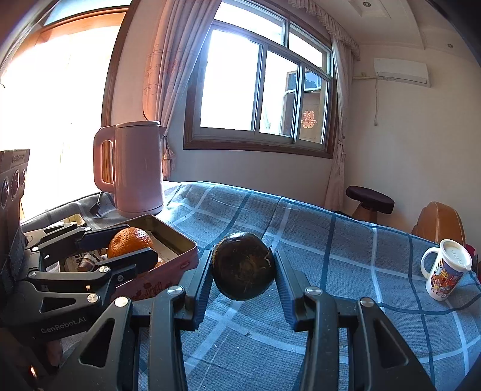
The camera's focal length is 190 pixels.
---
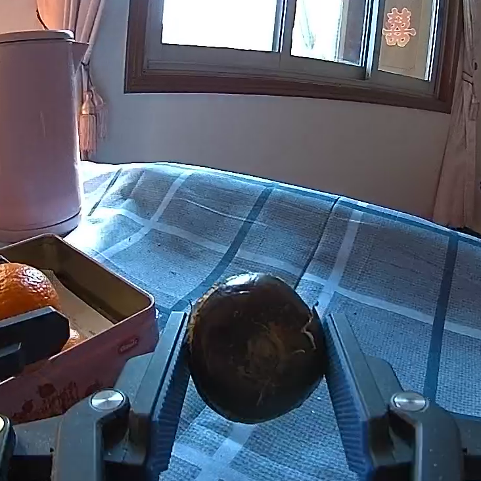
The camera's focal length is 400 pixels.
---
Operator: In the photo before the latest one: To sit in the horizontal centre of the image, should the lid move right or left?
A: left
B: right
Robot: B: right
